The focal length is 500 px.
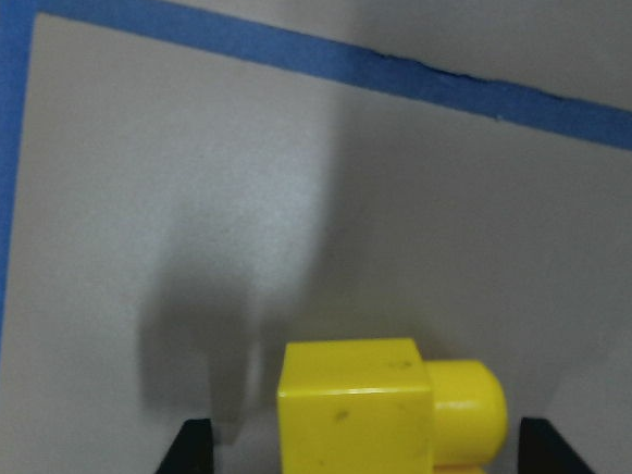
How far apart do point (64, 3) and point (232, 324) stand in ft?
0.320

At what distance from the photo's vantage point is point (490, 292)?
146 mm

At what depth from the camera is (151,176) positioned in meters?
0.142

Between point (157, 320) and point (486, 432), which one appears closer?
point (486, 432)

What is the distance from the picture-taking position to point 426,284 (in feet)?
0.480

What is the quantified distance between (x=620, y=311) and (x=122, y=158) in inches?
5.92

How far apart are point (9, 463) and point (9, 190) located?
0.087m

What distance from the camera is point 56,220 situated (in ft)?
0.477

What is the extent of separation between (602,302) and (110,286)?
144 millimetres

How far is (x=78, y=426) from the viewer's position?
0.157 m

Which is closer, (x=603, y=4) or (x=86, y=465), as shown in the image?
(x=603, y=4)

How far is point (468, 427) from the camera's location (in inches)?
4.97

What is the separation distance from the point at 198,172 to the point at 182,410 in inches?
2.87

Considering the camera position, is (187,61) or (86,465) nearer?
(187,61)

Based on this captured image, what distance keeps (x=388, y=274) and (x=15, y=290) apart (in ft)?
0.358

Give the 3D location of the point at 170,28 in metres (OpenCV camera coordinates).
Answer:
(-0.038, -0.055, 0.135)

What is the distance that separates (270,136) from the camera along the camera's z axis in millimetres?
140

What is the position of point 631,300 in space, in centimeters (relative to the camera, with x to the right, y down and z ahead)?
(9.3, 1.9, 14.6)

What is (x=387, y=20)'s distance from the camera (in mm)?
133

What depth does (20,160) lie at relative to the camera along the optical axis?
0.143 metres

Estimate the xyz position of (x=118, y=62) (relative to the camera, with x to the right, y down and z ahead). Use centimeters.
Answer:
(-5.3, -4.7, 13.7)
